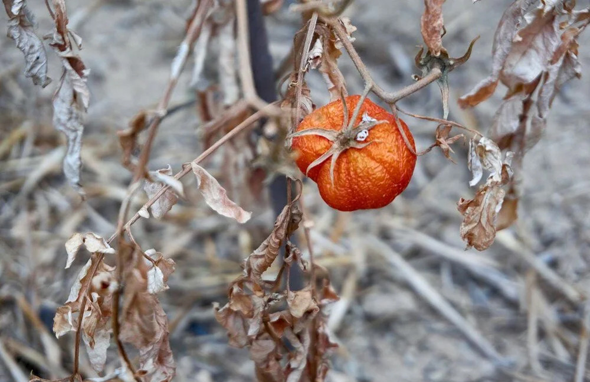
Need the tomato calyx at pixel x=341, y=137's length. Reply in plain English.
Roughly 3.8 cm at its longest.
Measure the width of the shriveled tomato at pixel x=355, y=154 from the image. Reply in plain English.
That'd be about 5.8 cm.
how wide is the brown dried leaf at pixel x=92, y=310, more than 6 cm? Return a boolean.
false
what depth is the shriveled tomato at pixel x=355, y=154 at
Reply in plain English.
Approximately 42.0 cm.
